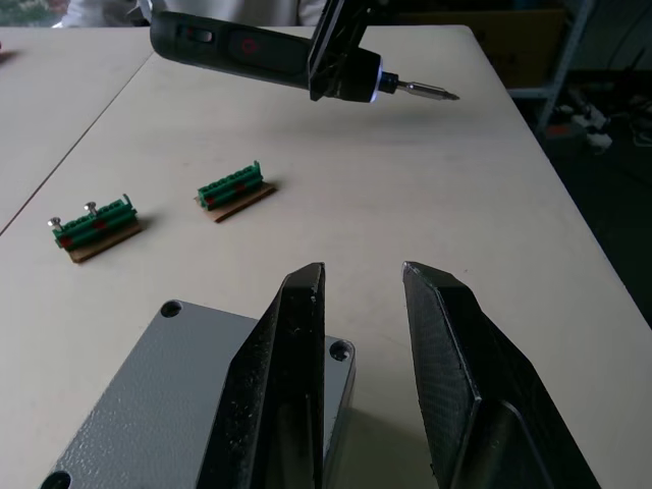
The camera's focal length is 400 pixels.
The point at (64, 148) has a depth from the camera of 338 mm.
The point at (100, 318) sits 220 mm from the camera.
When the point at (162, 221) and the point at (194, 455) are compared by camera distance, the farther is the point at (162, 221).
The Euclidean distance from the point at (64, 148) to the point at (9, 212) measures 81 mm.
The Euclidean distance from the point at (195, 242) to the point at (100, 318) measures 70 mm.
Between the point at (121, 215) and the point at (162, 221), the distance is 26 mm.
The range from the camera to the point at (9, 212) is 282 mm.
